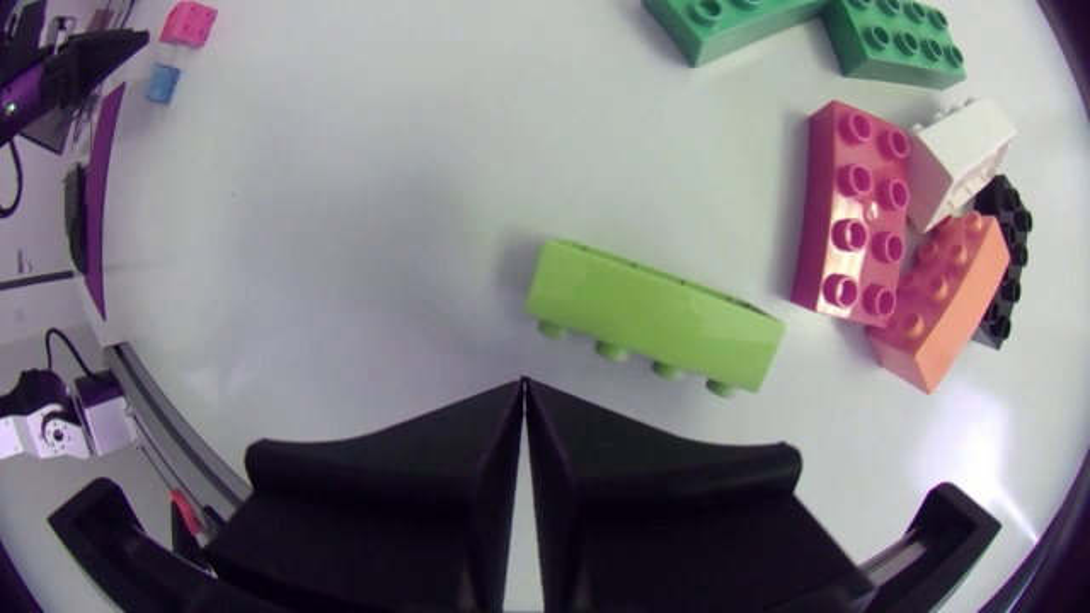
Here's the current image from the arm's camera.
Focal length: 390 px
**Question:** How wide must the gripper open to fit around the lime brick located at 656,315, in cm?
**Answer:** approx. 1.9 cm

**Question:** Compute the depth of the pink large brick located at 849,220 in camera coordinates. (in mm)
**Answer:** approx. 79 mm

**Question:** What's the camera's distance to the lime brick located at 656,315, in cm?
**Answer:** approx. 8.5 cm

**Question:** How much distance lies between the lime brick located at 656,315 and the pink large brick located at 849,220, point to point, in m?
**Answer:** approx. 0.064 m

